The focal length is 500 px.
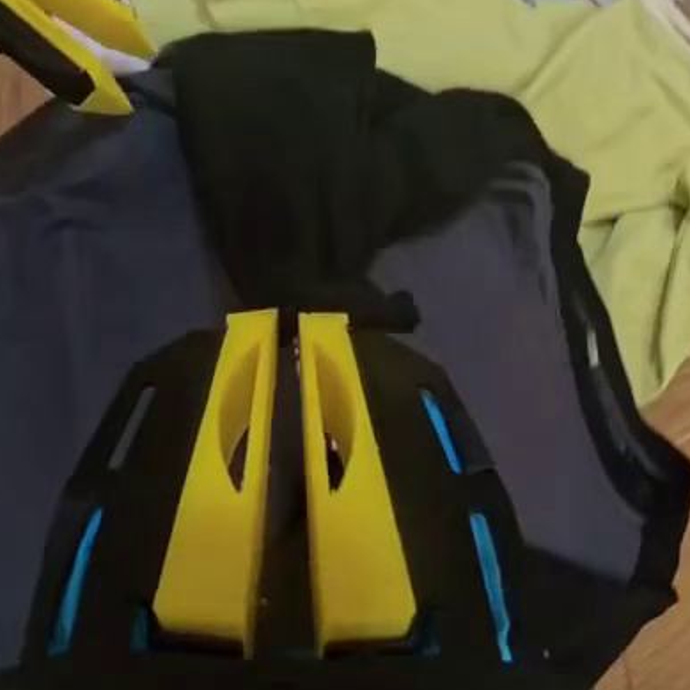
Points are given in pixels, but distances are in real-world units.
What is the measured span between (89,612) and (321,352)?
0.066 metres

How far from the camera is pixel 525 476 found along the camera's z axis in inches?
12.66

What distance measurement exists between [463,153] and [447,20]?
6.70 inches

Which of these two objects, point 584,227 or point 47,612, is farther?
point 584,227

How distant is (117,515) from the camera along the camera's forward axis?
0.224 ft

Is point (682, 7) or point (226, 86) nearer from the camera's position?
point (226, 86)

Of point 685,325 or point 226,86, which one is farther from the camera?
point 685,325

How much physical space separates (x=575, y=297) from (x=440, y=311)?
0.133m

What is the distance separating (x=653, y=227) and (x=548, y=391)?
20.3 cm

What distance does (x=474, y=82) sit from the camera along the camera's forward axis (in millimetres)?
364

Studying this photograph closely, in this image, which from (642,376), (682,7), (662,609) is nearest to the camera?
(662,609)

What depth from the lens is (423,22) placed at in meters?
0.382

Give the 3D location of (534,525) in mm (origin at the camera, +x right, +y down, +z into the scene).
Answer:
(130, 121, 317)

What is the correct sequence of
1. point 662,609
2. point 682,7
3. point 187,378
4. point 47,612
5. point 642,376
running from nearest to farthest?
point 47,612
point 187,378
point 662,609
point 642,376
point 682,7

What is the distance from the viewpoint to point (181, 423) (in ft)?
0.274

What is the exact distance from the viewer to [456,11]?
1.288 ft

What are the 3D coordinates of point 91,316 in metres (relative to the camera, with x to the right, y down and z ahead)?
(-0.136, -0.014, 0.244)

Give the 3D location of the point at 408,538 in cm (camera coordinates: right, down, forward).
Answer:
(1.0, 2.9, 7.1)

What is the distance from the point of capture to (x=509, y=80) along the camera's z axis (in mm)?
368

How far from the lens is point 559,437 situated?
343 millimetres

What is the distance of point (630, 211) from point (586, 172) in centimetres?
7.4

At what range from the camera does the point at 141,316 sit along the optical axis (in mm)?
250

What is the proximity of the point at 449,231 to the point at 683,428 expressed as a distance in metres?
0.304
